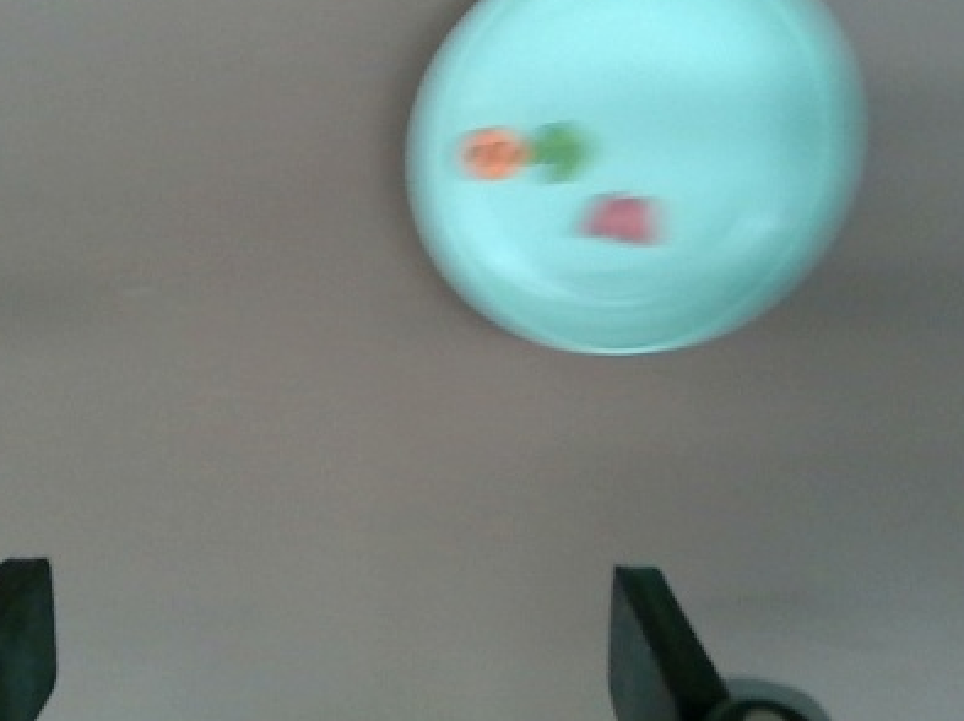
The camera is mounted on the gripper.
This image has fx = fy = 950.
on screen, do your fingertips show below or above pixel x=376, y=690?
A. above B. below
A
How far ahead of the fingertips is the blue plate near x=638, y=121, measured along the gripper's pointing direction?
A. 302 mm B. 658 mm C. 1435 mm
A
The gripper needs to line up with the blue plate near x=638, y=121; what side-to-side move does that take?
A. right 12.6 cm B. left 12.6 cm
A
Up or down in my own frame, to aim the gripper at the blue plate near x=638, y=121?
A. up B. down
A
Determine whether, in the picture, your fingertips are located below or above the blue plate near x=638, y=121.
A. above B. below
B
